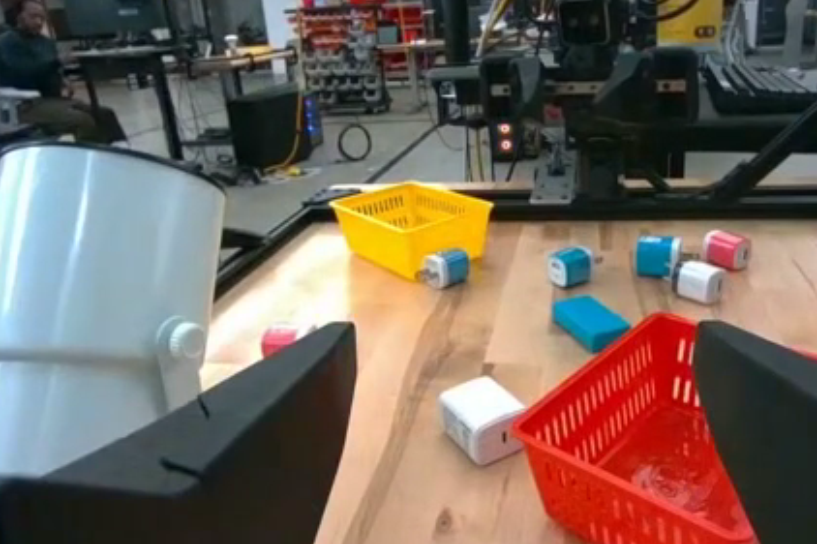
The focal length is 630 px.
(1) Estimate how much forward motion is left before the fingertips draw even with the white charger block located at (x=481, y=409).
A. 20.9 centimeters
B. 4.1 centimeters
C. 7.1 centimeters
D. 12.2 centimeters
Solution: A
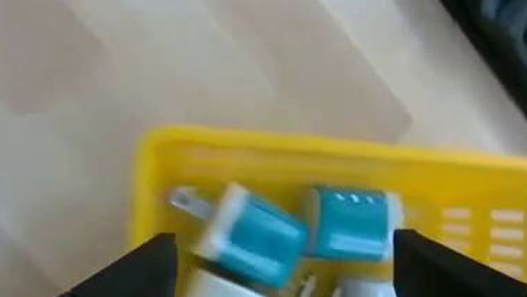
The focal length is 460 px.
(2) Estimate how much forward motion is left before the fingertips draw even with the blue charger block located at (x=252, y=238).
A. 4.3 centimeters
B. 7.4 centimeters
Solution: A
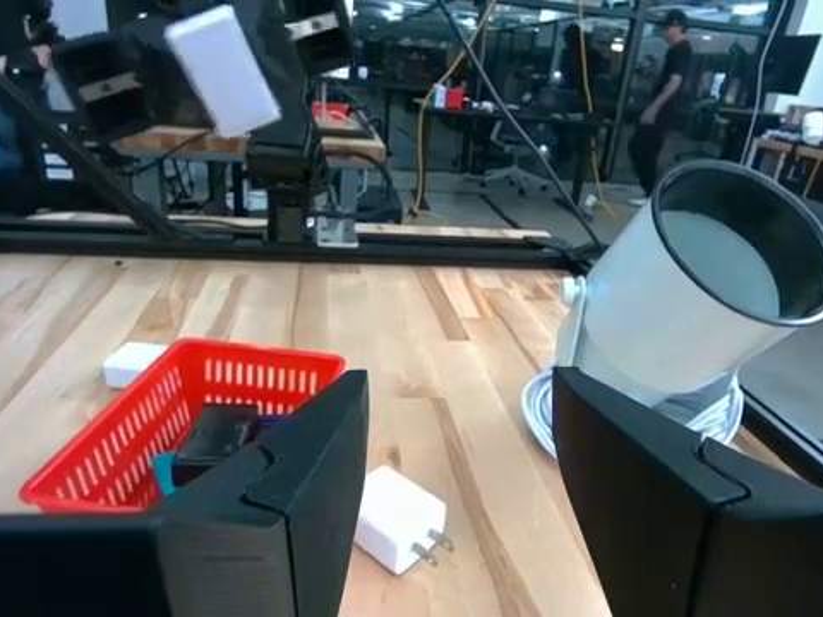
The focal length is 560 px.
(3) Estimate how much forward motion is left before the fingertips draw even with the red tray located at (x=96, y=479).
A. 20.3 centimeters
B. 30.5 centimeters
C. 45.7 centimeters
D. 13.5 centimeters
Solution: D
